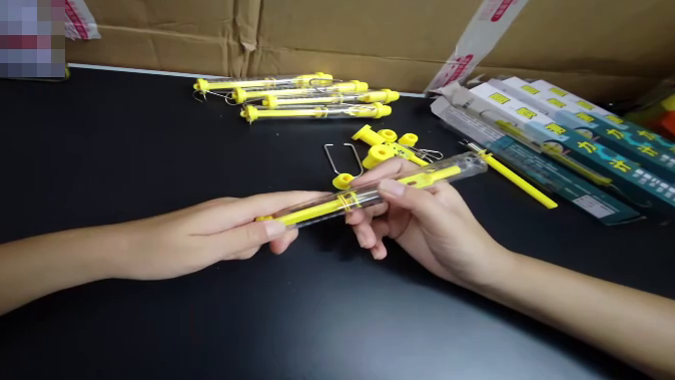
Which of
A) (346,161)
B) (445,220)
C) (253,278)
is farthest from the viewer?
(346,161)

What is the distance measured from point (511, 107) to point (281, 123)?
0.234 m

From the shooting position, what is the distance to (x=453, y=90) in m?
0.391

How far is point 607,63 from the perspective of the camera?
0.453 m

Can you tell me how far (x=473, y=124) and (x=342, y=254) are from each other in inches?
10.18

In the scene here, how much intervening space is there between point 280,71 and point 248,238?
0.964ft

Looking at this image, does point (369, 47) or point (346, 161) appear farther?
point (369, 47)

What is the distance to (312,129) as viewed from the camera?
0.354m

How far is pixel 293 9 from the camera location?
12.12 inches

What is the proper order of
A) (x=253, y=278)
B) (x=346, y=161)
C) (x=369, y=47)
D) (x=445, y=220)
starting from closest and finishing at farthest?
(x=445, y=220)
(x=253, y=278)
(x=346, y=161)
(x=369, y=47)

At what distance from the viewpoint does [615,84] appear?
49.7 centimetres

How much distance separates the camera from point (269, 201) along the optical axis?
0.714 feet

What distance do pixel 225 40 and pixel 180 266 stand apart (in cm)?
31.2

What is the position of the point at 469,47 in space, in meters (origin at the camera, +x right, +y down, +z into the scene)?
(0.149, -0.218, 0.392)

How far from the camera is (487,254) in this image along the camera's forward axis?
0.239m

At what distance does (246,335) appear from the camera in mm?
277

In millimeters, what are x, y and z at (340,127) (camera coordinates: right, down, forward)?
(2, -95, 374)

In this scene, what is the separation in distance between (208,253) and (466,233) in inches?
6.26

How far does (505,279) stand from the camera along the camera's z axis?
24.3cm

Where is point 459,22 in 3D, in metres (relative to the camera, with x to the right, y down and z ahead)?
(0.129, -0.237, 0.358)

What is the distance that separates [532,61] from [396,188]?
0.351 metres

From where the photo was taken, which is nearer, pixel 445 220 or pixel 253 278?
pixel 445 220
